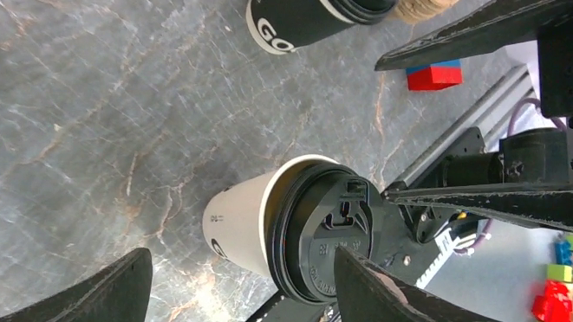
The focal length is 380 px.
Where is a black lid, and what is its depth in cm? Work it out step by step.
Pixel: (322, 221)
Endpoints: (294, 299), (352, 171)
Apparent size = sqrt((352 - 294)**2 + (299 - 171)**2) = 141 px
Real size ~ 8.1 cm
Depth = focal length * real size / apparent size = 380 * 8.1 / 141 = 21.8 cm
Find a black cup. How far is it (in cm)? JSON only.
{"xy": [289, 23], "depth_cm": 29.9}
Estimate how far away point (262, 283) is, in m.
0.342
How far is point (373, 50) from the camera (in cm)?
42.5
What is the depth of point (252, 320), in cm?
33.8
